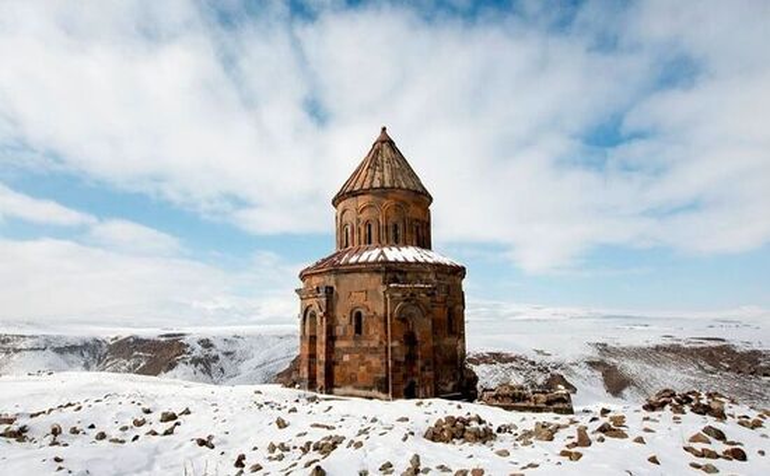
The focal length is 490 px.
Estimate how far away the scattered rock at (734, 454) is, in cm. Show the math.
Opposite edges: (722, 453), (747, 456)
Physical size ≈ 39.5 cm
Size in the image = √((747 - 722)² + (456 - 453)²) = 25 px
Depth = focal length × physical size / size in the image = 490 × 39.5 / 25 = 774.2 cm
